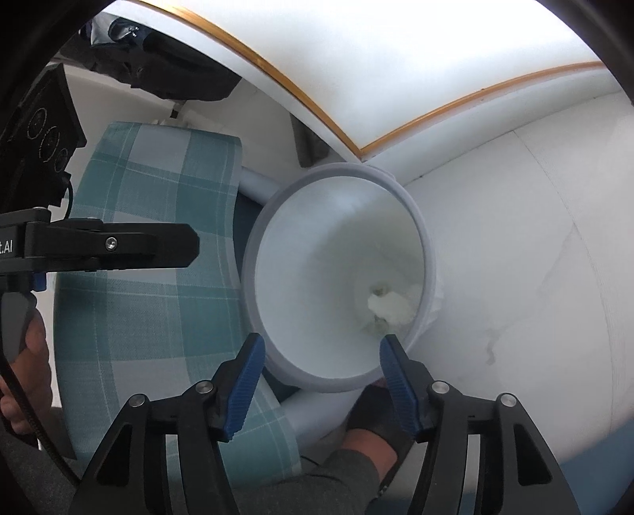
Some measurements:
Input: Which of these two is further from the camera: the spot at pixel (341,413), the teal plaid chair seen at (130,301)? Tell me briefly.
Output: My answer is the spot at pixel (341,413).
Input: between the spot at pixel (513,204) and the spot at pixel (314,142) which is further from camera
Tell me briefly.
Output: Looks like the spot at pixel (314,142).
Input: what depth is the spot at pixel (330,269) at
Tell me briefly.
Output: 0.350 m, roughly.
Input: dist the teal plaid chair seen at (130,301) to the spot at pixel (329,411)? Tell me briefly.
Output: Somewhere around 0.255 m.
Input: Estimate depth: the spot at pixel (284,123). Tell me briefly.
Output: 0.627 m from the camera.
